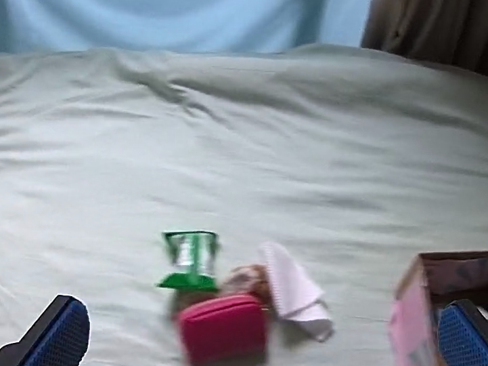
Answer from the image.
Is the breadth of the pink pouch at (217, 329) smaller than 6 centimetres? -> no
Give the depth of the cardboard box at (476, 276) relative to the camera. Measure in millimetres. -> around 528 millimetres
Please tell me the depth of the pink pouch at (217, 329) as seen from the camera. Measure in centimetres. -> around 48.6 centimetres
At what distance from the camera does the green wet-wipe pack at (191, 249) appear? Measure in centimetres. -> around 58.7 centimetres
